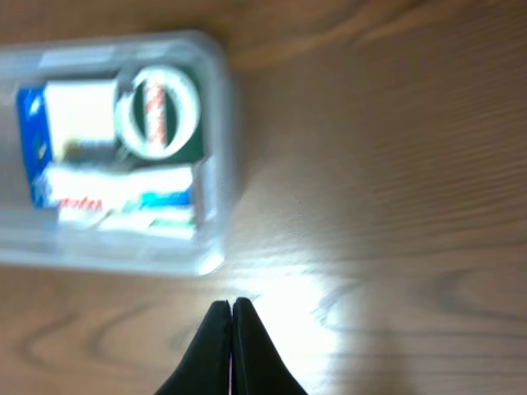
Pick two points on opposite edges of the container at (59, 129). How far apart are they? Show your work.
True size ≈ 21.3 cm
Edge pixels: (59, 43), (59, 267)
Size in the image = 267 − 43 = 224 px
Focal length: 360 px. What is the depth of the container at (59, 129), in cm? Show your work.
Distance from the camera = focal length × true size / size in the image = 360 × 21.3 / 224 = 34.2 cm
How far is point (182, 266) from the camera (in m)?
0.33
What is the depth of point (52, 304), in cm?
37.7
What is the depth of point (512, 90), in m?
0.23
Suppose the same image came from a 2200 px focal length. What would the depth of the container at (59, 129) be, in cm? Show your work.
Distance from the camera = focal length × true size / size in the image = 2200 × 21.3 / 224 = 209.2 cm
